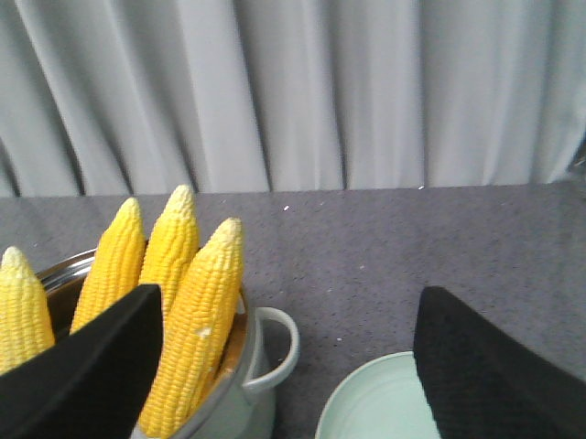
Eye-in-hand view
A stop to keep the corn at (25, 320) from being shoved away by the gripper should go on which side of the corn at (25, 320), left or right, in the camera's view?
Left
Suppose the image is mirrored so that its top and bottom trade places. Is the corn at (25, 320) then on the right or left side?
Left
